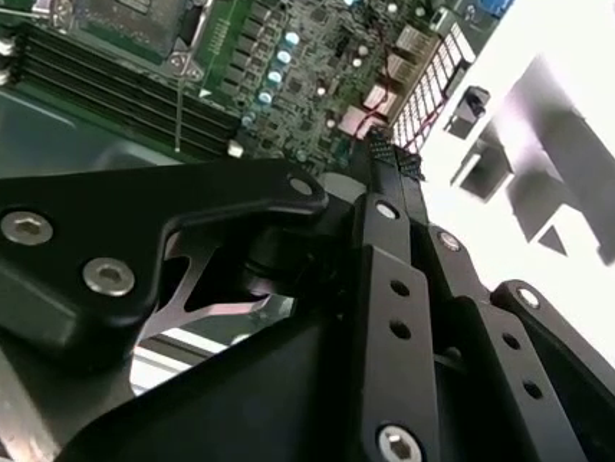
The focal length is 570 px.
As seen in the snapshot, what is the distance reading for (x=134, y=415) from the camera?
6.3 cm

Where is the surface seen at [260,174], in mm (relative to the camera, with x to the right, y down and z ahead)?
(-9, -11, 111)

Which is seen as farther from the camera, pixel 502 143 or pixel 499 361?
pixel 502 143

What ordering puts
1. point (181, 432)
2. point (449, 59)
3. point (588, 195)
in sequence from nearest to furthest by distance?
1. point (181, 432)
2. point (449, 59)
3. point (588, 195)

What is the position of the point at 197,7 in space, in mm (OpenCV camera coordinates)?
(-64, -129, 329)

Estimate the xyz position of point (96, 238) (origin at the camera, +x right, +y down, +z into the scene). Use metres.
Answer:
(-0.029, 0.001, 0.080)

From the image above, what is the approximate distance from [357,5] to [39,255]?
28.7 cm

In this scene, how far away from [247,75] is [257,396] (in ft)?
0.995

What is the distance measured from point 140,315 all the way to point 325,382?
2.6 centimetres

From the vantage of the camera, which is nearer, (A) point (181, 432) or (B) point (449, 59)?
(A) point (181, 432)

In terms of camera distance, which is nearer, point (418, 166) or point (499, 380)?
point (499, 380)

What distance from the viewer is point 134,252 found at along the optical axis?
0.080 metres

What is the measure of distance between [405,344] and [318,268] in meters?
0.035

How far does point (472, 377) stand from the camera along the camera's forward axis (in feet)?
0.292

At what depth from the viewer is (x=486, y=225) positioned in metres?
0.420

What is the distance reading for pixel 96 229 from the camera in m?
0.081

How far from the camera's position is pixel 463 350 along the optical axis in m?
0.094

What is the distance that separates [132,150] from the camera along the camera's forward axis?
0.381m

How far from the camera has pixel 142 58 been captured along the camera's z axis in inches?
13.73

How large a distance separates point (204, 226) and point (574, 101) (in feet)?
1.096

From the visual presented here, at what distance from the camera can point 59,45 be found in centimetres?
34.8

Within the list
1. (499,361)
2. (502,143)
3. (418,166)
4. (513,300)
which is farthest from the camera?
(502,143)

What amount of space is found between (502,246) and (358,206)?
0.342 meters
